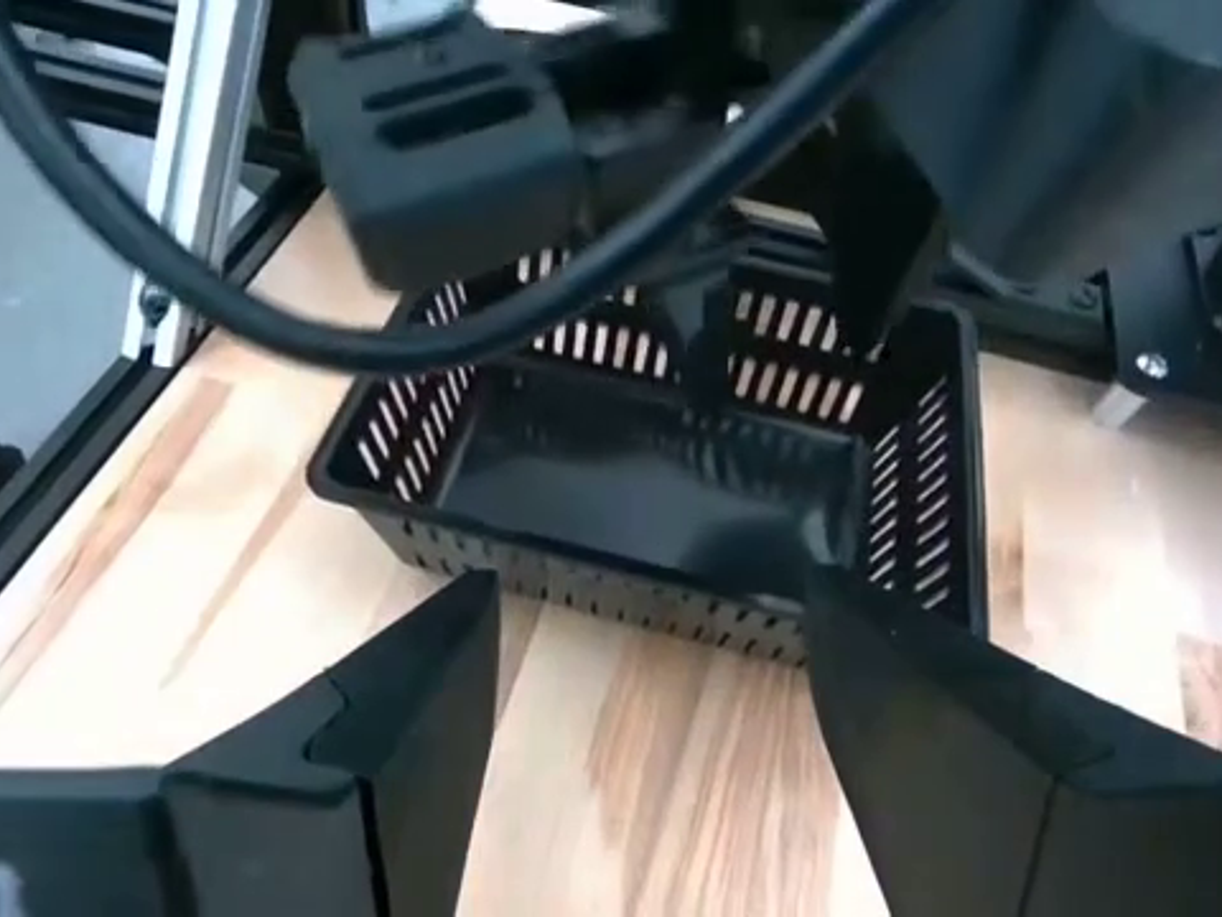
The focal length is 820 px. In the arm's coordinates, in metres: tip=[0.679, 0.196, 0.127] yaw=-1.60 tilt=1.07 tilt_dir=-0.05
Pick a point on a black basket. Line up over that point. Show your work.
Black basket: at (668, 472)
Going straight down, the gripper lands at: (590, 856)
Gap right in the picture ~ 0.026 m
Gap up in the picture ~ 0.118 m
Picture right, in the arm's axes = (cos(yaw), sin(yaw)) = (cos(-1.60), sin(-1.60)) = (-0.029, -1.000)
Picture up, in the arm's axes = (-sin(yaw), cos(yaw)) = (1.000, -0.029)
Move = gap right * picture right + gap up * picture up = 0.026 * (-0.029, -1.000) + 0.118 * (1.000, -0.029) = (0.117, -0.029) m
Target = tip + move = (0.679, 0.196) + (0.117, -0.029) = (0.796, 0.167) m
Length of the move = sqrt(0.117**2 + (-0.029)**2) = 0.121 m
Already lined up (within 0.02 m)? 0.121 >= 0.02, so no
